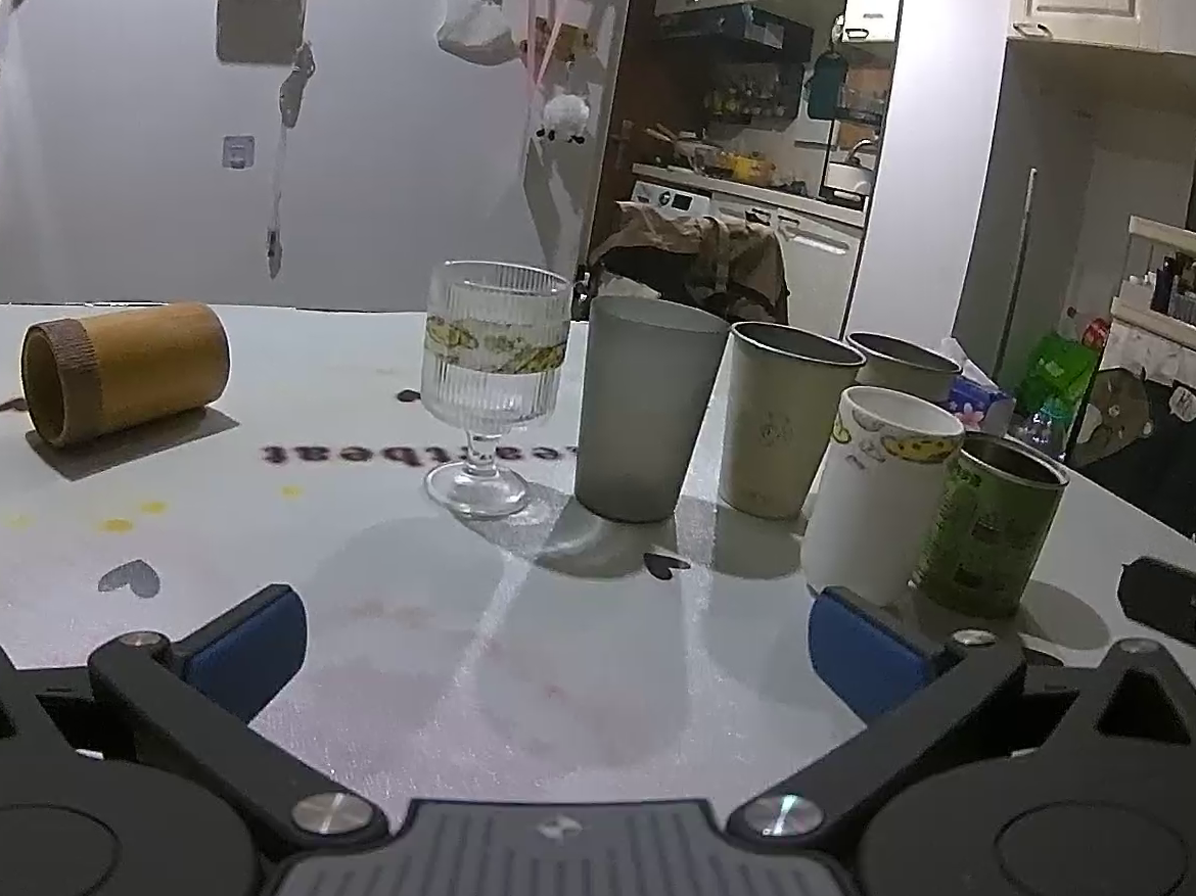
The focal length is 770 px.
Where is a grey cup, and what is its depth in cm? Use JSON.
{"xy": [652, 354], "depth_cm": 37.8}
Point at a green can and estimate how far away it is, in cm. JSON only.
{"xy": [1005, 491], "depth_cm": 33.7}
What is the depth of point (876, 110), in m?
2.075
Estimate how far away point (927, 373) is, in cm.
43.6
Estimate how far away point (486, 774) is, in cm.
22.8
